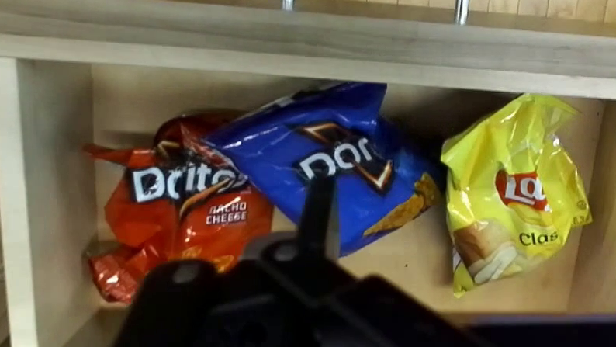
| farther object (point [174, 36] | point [11, 260]) | point [11, 260] |
| distance camera to point [610, 64] (m) | 0.26 |
| spatial distance point [214, 237] to point [11, 260] (m) | 0.10 |
| depth at point [84, 151] (m) | 0.37 |
| larger camera distance point [590, 304] or point [70, 46] | point [590, 304] |
| point [214, 237] distance to camera (m) | 0.36 |
| point [590, 304] / point [70, 46] distance (m) | 0.36 |
